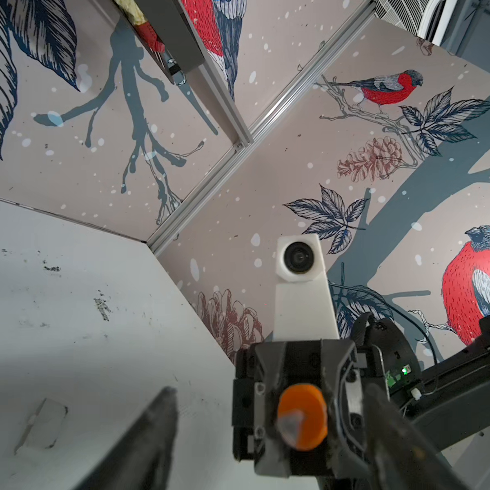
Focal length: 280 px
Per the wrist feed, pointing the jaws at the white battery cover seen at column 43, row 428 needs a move down.
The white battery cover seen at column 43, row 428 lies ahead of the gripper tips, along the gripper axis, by 0.095 metres.
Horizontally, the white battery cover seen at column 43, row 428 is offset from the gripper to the left.
